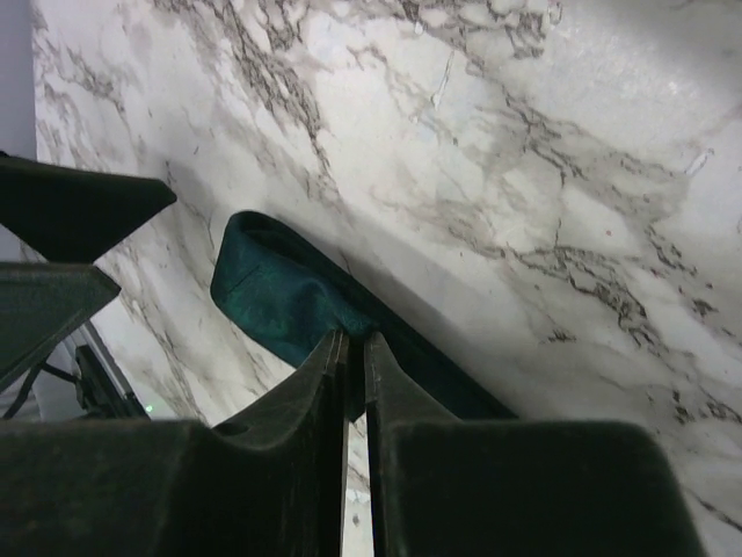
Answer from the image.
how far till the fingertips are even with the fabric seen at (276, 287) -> Something like 1.2 in.
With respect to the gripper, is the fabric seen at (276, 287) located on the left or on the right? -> Left, that's it.
